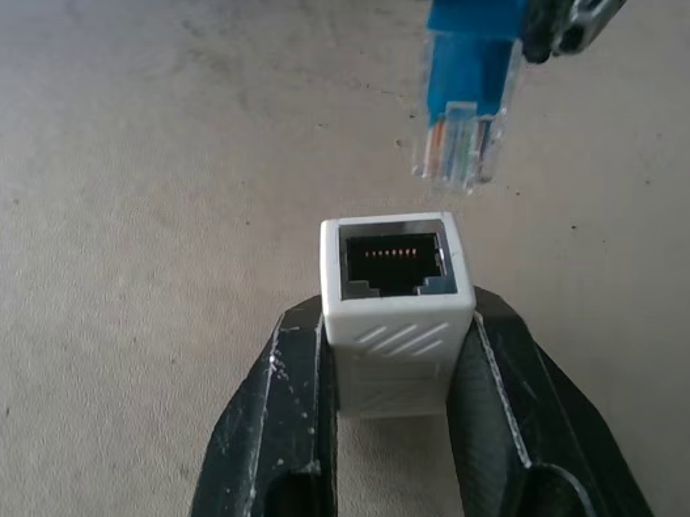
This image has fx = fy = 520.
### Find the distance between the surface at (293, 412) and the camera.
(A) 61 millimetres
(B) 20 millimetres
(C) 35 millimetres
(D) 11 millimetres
(A)

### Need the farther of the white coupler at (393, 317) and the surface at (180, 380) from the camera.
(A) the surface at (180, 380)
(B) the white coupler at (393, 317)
(A)

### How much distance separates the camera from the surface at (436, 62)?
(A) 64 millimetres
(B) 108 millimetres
(A)

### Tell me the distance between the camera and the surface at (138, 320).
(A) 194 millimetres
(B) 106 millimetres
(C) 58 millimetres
(B)

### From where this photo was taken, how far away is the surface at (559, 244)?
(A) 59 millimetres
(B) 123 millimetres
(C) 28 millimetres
(B)

